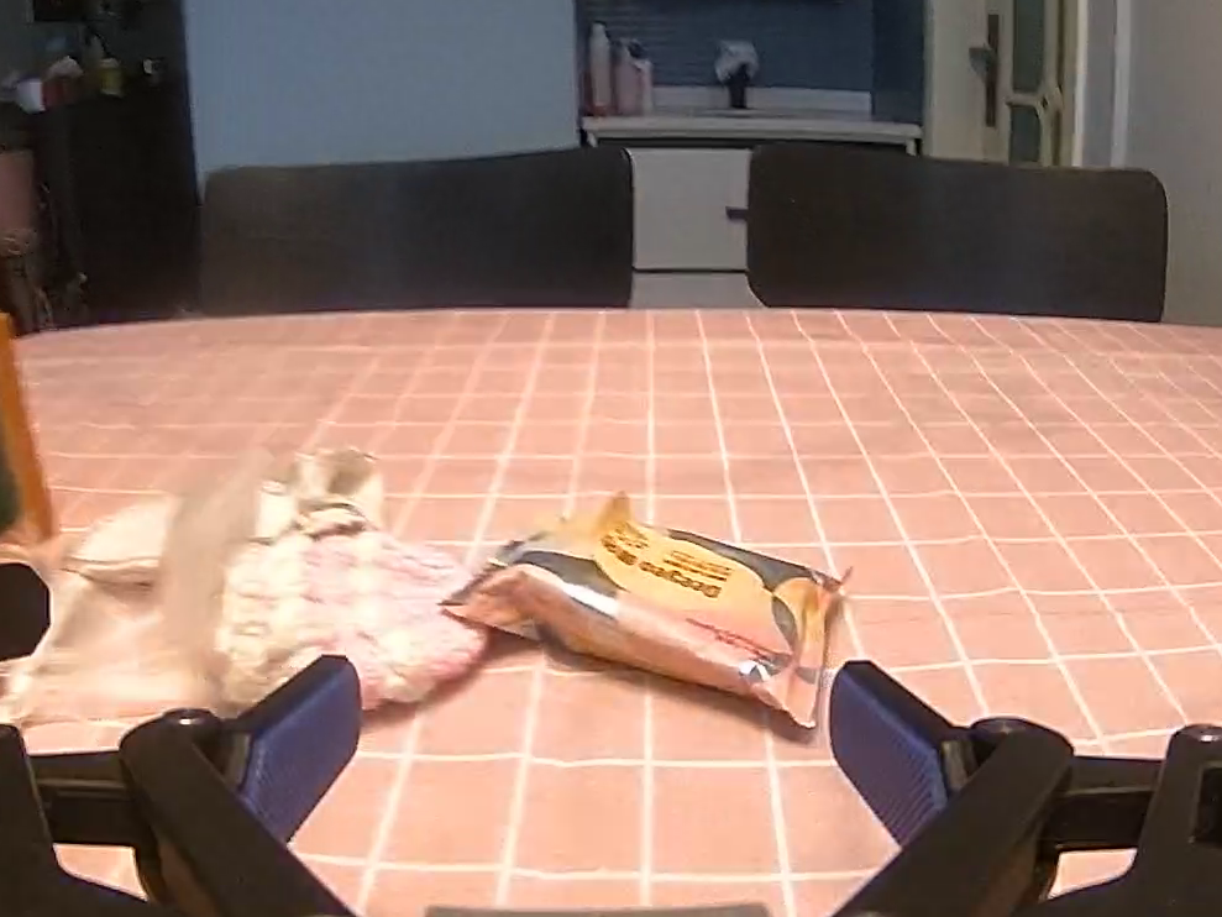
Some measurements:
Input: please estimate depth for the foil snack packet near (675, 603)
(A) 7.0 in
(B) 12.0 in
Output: (B) 12.0 in
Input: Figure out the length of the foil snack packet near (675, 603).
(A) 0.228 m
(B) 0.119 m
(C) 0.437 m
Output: (B) 0.119 m
